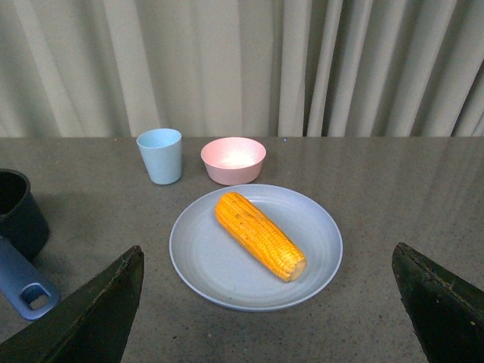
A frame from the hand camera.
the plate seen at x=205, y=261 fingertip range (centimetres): 30
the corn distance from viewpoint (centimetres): 37
